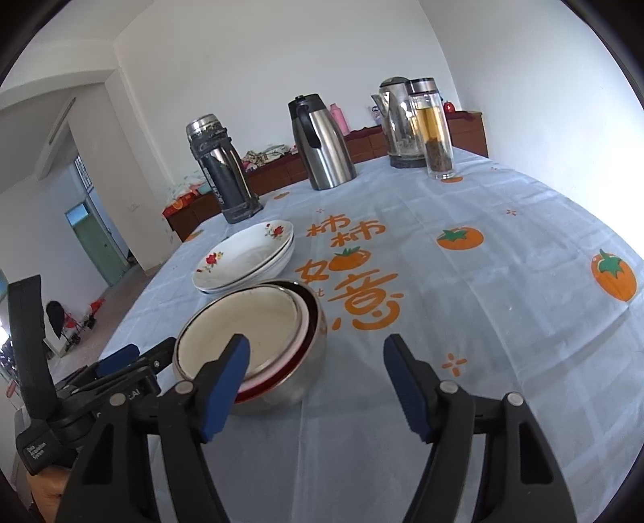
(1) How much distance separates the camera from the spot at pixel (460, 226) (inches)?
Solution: approx. 11 in
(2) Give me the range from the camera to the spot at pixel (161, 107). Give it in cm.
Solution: approx. 208 cm
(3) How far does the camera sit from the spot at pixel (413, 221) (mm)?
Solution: approx. 337 mm
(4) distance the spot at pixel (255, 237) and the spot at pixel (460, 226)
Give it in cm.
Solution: approx. 33 cm
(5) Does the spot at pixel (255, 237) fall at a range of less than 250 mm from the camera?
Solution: nope
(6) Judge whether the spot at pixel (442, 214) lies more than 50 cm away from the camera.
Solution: nope
